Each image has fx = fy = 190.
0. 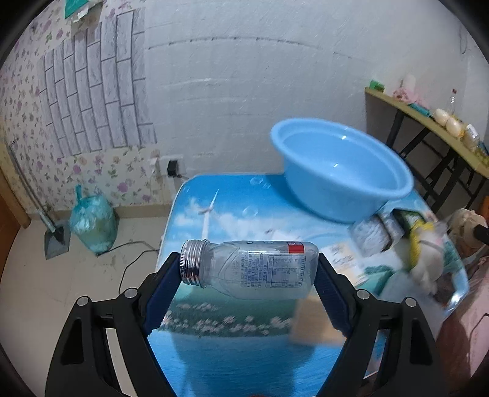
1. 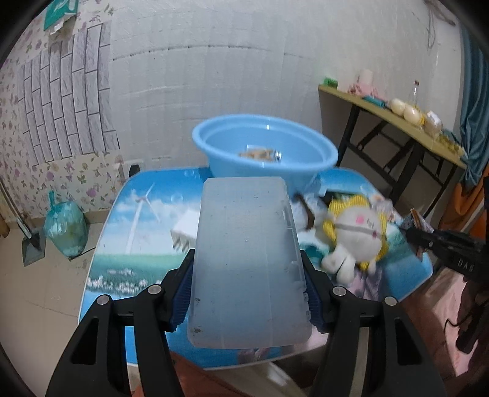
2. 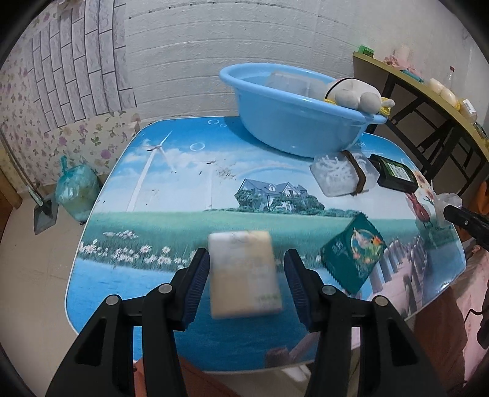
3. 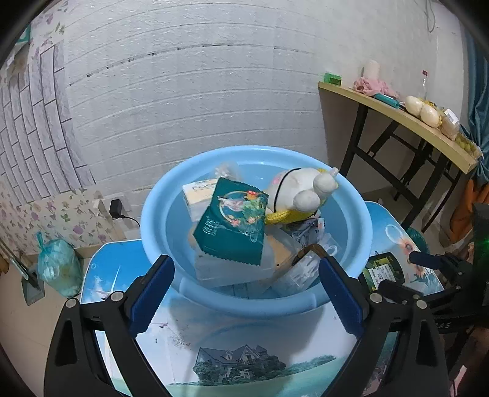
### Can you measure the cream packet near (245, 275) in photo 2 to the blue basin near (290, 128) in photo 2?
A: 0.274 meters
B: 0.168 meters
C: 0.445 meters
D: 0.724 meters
B

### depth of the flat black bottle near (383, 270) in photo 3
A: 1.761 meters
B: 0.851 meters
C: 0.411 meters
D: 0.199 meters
D

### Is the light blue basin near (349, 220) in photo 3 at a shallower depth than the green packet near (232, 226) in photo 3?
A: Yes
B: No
B

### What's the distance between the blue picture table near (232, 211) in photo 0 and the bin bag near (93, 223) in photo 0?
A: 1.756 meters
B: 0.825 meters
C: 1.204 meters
B

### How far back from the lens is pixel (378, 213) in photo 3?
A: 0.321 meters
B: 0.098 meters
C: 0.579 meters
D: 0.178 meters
A

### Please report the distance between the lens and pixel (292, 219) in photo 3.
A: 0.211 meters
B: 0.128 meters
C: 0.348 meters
A

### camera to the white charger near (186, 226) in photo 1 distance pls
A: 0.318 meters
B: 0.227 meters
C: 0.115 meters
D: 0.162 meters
B

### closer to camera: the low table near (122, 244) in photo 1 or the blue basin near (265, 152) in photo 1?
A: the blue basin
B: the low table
B

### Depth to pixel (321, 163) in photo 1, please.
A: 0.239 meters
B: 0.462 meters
A

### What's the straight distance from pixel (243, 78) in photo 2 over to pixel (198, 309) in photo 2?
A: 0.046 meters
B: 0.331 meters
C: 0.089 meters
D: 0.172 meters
B

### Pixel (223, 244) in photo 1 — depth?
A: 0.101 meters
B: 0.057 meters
A

